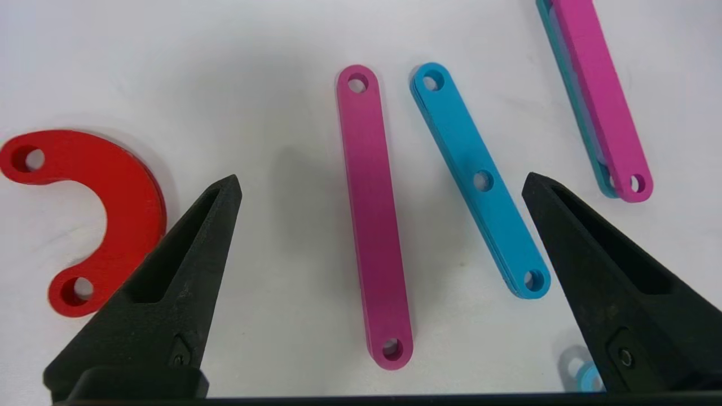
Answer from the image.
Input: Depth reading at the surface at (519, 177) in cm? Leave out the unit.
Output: 17.7
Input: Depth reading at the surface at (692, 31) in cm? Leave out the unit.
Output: 21.0
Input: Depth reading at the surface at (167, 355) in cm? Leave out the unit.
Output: 6.7
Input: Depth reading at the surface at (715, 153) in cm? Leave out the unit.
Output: 20.2
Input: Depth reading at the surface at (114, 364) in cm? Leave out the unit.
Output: 6.2
